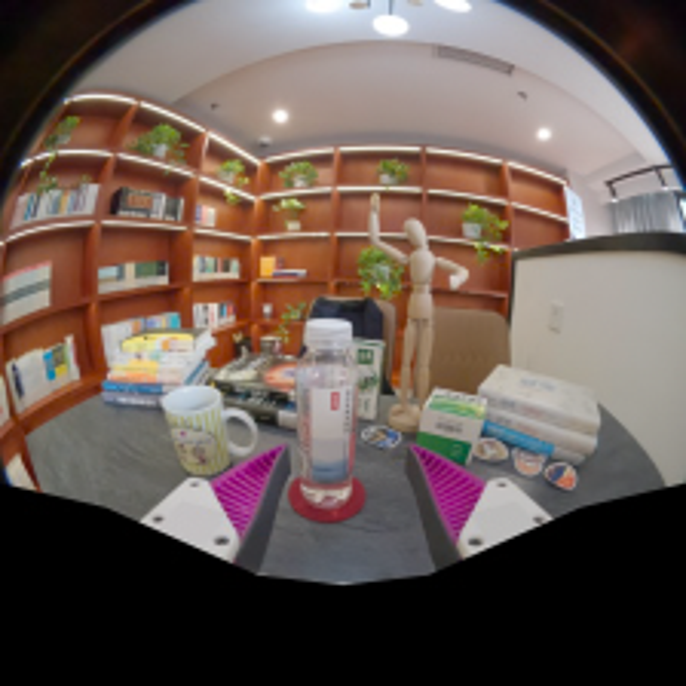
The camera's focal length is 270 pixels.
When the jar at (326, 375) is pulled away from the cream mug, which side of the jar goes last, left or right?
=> left
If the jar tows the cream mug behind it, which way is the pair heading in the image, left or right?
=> right
